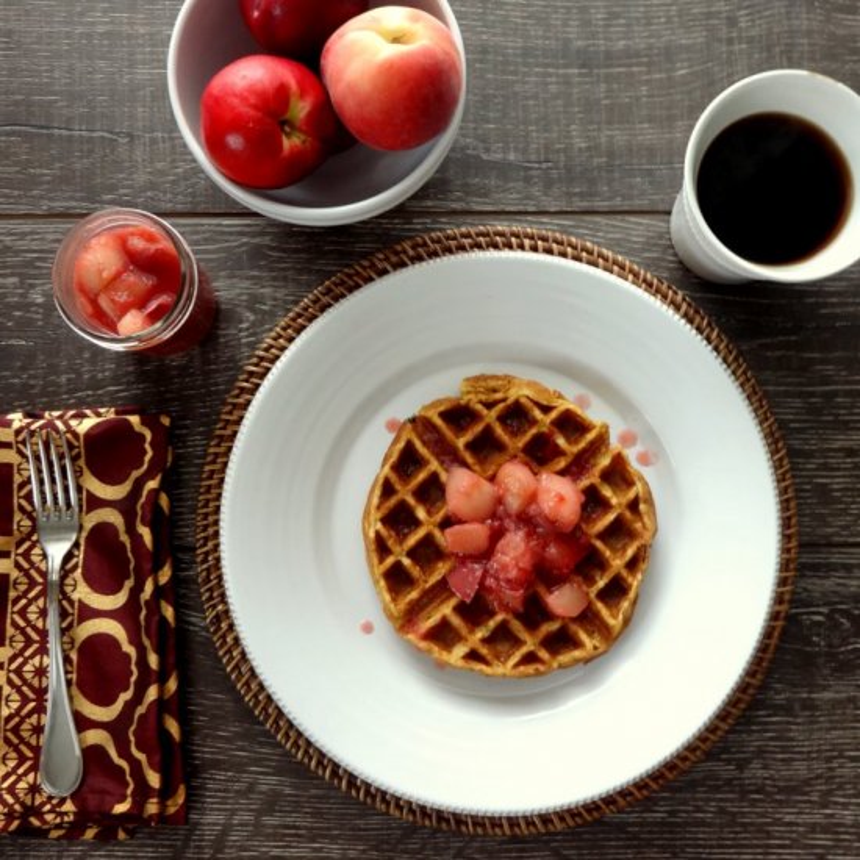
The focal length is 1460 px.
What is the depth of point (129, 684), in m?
0.74
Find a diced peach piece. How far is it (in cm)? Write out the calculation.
Position in the image: (99, 263)
Opposite edges: (82, 293), (114, 233)
Size in pixels = sqrt((114 - 82)^2 + (293 - 233)^2) = 68 px
Actual size ≈ 3.3 cm
Distance = focal length * actual size / size in pixels = 1460 * 3.3 / 68 = 70.9 cm
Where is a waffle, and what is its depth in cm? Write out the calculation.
Position in the image: (426, 516)
Opposite edges: (469, 379), (541, 673)
Size in pixels = sqrt((541 - 469)^2 + (673 - 379)^2) = 303 px
Actual size ≈ 15.3 cm
Distance = focal length * actual size / size in pixels = 1460 * 15.3 / 303 = 73.7 cm
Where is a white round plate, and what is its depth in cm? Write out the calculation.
Position in the image: (333, 585)
Opposite edges: (479, 257), (512, 810)
Size in pixels = sqrt((512 - 479)^2 + (810 - 257)^2) = 554 px
Actual size ≈ 28.1 cm
Distance = focal length * actual size / size in pixels = 1460 * 28.1 / 554 = 74.1 cm
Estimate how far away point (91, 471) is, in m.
0.75
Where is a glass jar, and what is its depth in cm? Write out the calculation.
Position in the image: (132, 283)
Opposite edges: (63, 241), (207, 330)
Size in pixels = sqrt((207 - 63)^2 + (330 - 241)^2) = 169 px
Actual size ≈ 8.3 cm
Distance = focal length * actual size / size in pixels = 1460 * 8.3 / 169 = 71.7 cm
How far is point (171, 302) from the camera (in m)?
0.71
